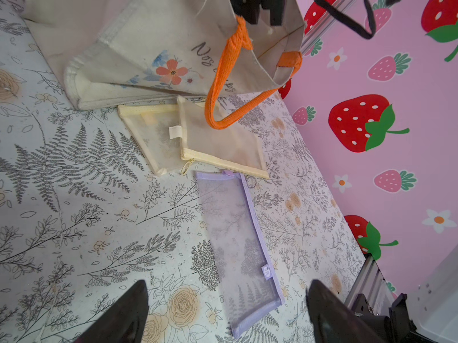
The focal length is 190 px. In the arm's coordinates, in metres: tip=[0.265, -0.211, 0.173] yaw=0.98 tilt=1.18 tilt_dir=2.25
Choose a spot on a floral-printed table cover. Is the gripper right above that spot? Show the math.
Floral-printed table cover: at (51, 207)
Where the gripper would land: (140, 306)
Gap right in the picture ~ -0.109 m
Gap up in the picture ~ 0.078 m
Picture right, in the arm's axes = (cos(yaw), sin(yaw)) = (cos(0.98), sin(0.98)) = (0.557, 0.830)
Picture up, in the arm's axes = (-sin(yaw), cos(yaw)) = (-0.830, 0.557)
Move = gap right * picture right + gap up * picture up = -0.109 * (0.557, 0.830) + 0.078 * (-0.830, 0.557) = (-0.125, -0.047) m
Target = tip + move = (0.265, -0.211) + (-0.125, -0.047) = (0.140, -0.258) m
Length of the move = sqrt((-0.125)**2 + (-0.047)**2) = 0.134 m
Lined up (within 0.02 m)? 0.134 >= 0.02, so no
